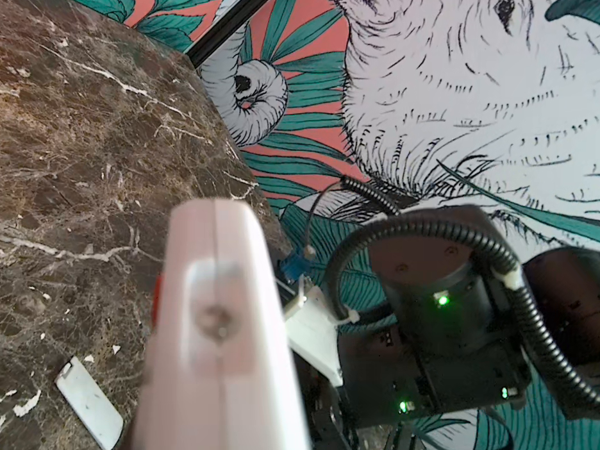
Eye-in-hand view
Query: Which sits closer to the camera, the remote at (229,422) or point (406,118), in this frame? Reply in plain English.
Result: Of point (406,118) and the remote at (229,422), the one nearer the lens is the remote at (229,422).
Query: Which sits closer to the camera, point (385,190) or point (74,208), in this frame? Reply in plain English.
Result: Of point (74,208) and point (385,190), the one nearer the lens is point (74,208).
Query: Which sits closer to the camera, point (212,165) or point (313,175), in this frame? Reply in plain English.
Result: Of point (313,175) and point (212,165), the one nearer the lens is point (212,165).
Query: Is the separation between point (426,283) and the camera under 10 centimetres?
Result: No
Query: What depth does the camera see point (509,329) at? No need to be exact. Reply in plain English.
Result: Point (509,329) appears at a camera distance of 29 centimetres.
